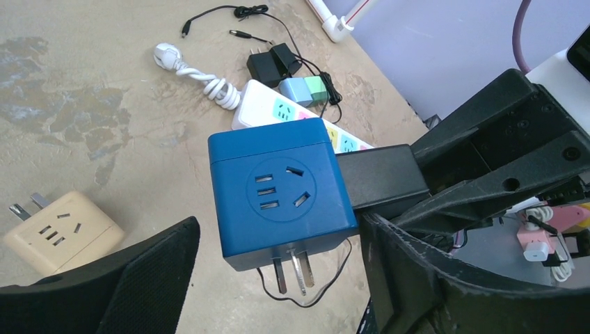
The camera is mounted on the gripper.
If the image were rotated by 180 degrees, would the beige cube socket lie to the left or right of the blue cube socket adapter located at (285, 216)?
right

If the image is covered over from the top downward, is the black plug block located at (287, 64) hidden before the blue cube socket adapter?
yes

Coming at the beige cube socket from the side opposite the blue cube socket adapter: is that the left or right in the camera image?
left

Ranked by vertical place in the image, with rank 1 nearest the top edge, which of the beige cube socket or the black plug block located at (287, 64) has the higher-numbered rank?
the beige cube socket

